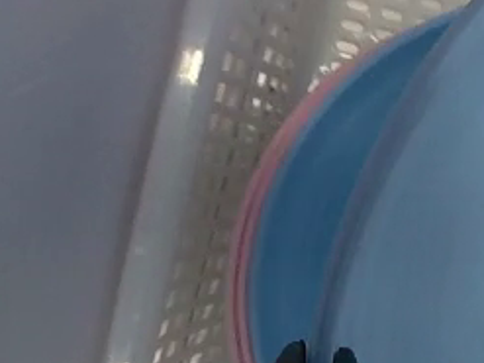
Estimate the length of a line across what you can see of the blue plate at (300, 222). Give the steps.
True span ≈ 10.7 cm
Edge pixels: (251, 346), (388, 42)
Span in the image = √((388 - 251)² + (346 - 42)²) = 333 px
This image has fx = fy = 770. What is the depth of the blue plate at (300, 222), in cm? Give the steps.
Distance from the camera = focal length · true span / span in the image = 770 · 10.7 / 333 = 24.7 cm
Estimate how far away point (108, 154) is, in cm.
33.9
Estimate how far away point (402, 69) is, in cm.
24.6
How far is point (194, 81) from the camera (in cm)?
23.6
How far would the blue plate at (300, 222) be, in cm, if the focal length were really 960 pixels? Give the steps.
Distance from the camera = focal length · true span / span in the image = 960 · 10.7 / 333 = 30.8 cm
